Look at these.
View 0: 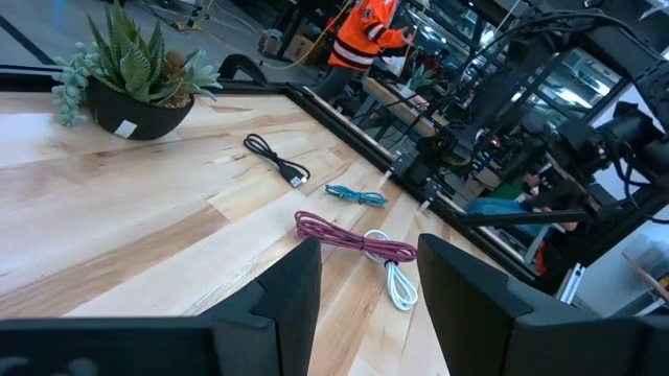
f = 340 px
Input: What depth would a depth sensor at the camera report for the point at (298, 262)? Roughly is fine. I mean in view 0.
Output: 0.08 metres.
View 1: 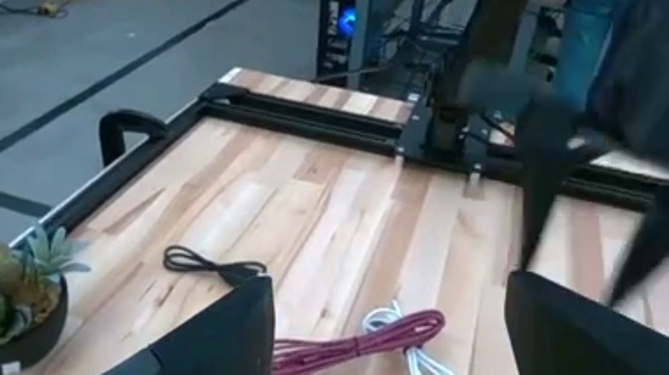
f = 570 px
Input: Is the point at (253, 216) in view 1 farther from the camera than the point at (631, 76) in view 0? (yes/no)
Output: Yes.
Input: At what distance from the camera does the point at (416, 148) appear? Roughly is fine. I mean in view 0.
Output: 0.76 metres.
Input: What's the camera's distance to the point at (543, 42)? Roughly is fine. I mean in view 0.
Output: 0.61 metres.
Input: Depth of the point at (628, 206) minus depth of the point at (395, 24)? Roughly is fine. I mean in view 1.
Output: -2.23 metres.
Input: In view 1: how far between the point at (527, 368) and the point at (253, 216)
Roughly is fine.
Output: 0.60 metres.
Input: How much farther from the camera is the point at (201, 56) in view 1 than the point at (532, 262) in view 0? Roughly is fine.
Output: 2.29 metres.
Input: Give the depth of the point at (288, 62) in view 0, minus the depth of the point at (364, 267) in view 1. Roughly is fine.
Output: 3.98 metres.
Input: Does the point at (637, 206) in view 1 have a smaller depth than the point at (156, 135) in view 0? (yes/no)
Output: No.
